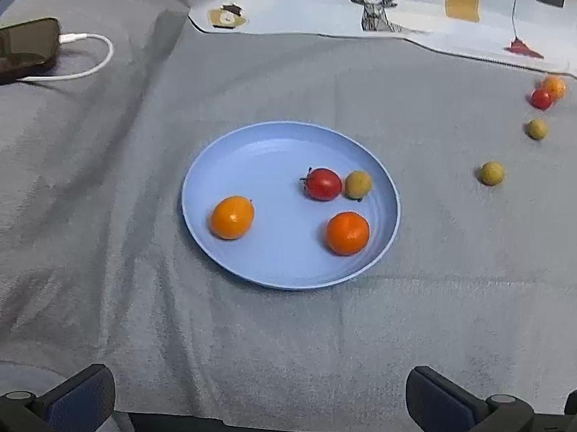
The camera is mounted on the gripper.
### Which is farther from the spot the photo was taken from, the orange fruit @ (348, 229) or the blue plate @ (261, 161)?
blue plate

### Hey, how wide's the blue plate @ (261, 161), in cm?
19.2

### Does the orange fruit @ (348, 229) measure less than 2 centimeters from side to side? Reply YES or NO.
NO

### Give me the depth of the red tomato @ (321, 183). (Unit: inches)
15.6

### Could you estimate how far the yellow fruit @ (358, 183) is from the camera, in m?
0.402

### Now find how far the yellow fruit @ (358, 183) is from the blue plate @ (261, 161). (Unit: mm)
97

